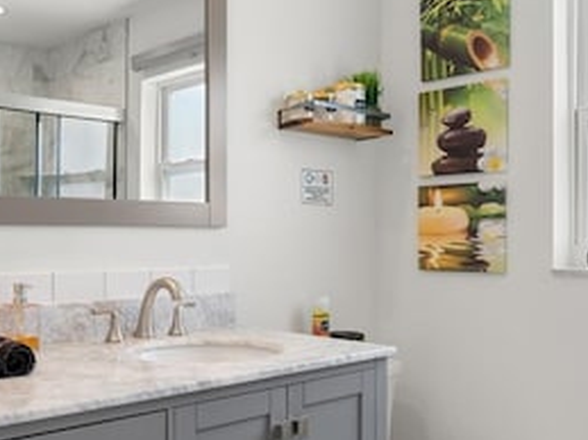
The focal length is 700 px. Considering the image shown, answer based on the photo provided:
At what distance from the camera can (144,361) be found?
1.62 metres

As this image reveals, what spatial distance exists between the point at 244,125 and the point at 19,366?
1.19 metres

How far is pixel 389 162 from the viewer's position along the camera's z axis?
277 centimetres

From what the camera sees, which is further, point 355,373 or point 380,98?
point 380,98

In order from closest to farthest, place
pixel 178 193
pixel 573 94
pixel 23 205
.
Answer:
pixel 23 205 → pixel 178 193 → pixel 573 94

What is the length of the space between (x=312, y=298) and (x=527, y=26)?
113cm

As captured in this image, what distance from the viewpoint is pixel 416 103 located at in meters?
2.71

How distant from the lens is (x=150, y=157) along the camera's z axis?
2.01 meters

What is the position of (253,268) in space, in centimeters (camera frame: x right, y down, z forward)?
(-14, 16, 232)

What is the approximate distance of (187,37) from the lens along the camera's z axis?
83.3 inches

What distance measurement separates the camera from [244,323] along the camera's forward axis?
229 centimetres

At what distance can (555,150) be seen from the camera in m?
2.41

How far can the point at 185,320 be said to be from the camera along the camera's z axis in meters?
2.06

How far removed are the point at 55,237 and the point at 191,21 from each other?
2.65ft

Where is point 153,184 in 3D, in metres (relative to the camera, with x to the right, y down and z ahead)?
(-0.42, -0.10, 2.01)

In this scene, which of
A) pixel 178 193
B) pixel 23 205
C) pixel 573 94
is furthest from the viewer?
pixel 573 94

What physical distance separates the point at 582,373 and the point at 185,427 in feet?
4.81

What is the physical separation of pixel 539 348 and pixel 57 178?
1624mm

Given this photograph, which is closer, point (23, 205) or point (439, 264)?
point (23, 205)

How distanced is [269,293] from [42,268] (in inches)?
33.7

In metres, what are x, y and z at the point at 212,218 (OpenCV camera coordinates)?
(-0.26, 0.00, 2.16)

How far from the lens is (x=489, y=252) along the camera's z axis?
2.53 meters

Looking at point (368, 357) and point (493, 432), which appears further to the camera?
point (493, 432)
